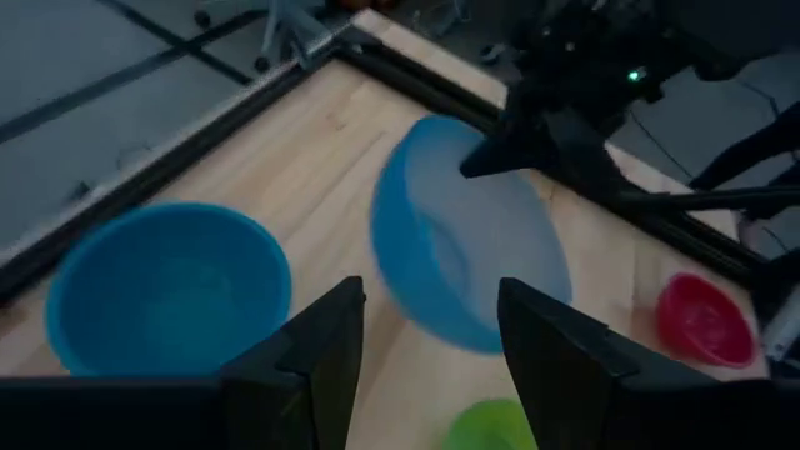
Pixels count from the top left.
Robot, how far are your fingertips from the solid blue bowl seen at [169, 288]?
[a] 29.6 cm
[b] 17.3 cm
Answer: a
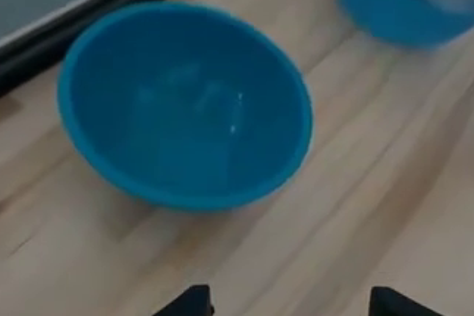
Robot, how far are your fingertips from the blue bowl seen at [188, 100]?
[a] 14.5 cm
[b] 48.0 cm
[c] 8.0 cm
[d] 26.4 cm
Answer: d
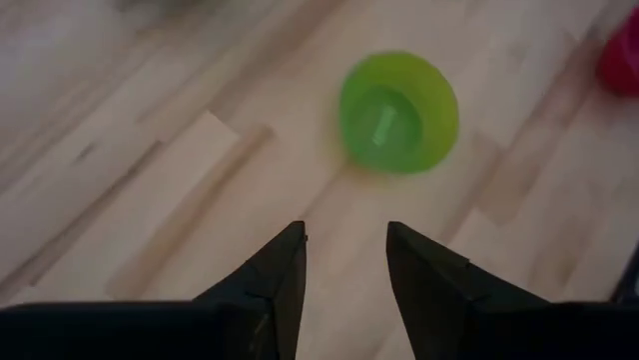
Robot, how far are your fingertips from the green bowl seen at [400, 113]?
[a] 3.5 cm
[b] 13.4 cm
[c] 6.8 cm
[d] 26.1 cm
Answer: d
